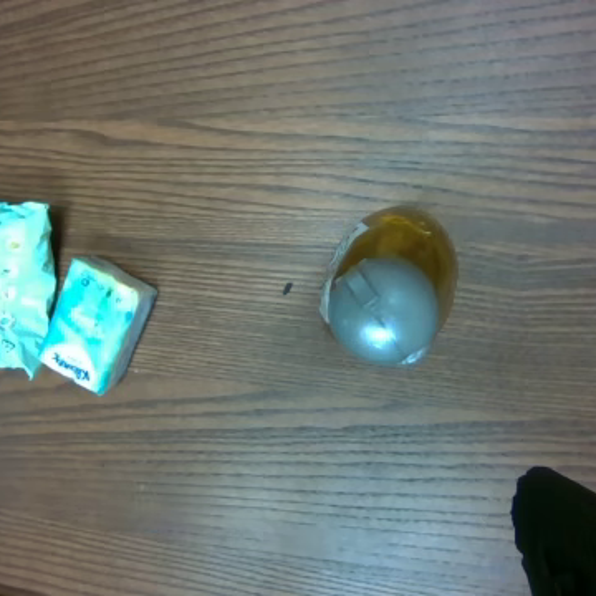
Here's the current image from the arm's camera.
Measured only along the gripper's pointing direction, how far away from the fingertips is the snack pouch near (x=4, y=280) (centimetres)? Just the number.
24.3
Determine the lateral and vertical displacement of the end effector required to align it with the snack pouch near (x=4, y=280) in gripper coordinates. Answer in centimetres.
16.4 to the left; 6.2 down
